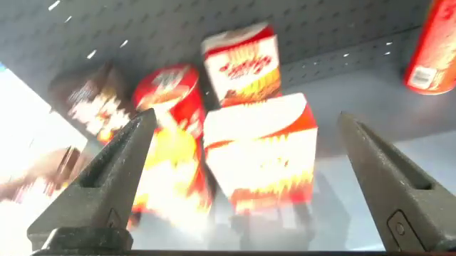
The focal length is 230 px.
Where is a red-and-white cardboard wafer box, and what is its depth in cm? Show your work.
Pixel: (260, 134)
Edges: (207, 163), (315, 145)
Span in pixels = √((315 - 207)² + (163 - 145)²) = 109 px
True span ≈ 9.9 cm
Distance = focal length × true span / span in pixels = 230 × 9.9 / 109 = 20.9 cm
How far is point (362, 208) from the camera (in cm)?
27.3
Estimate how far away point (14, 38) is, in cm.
32.8
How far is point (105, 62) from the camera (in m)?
0.359
